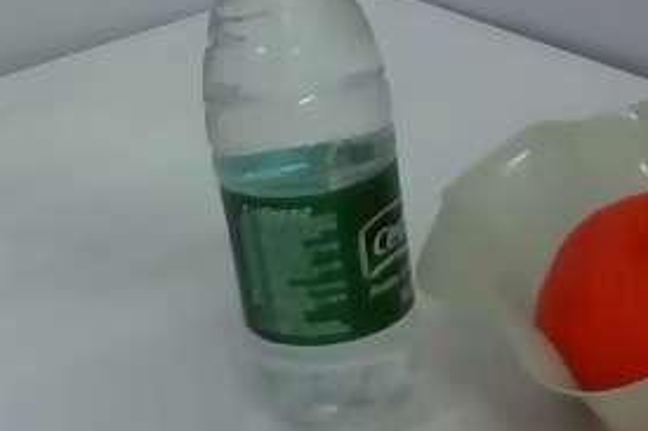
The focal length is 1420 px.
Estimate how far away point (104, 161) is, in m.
0.76
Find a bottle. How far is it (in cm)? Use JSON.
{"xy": [298, 93], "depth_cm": 44.0}
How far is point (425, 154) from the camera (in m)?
0.69
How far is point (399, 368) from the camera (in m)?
0.48
